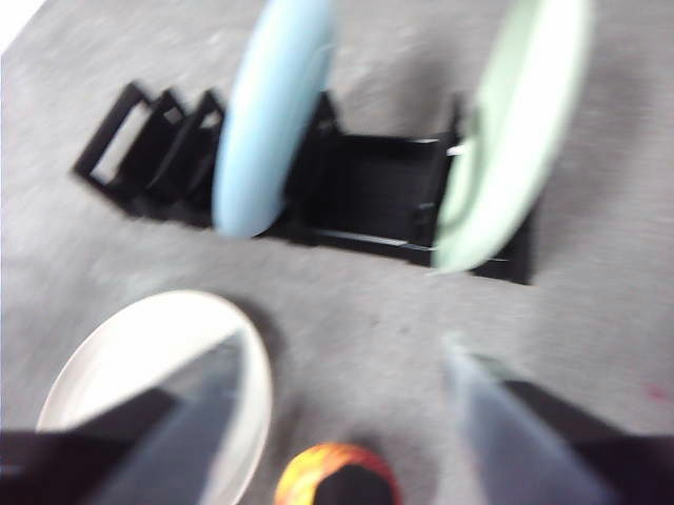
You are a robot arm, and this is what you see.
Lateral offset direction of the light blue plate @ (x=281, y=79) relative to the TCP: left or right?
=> Left, I think.
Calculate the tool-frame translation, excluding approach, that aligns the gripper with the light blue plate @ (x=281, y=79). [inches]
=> It's 1.4in to the left and 2.6in up.
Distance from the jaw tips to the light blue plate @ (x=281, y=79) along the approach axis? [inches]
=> 6.7in from the fingertips.
